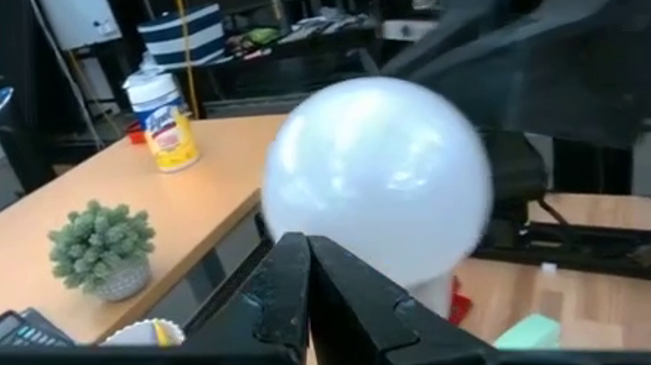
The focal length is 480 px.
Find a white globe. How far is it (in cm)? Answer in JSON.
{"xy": [377, 164], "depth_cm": 11.7}
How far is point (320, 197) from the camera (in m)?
0.12
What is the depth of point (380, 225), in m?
0.12
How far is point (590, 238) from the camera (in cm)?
61.4
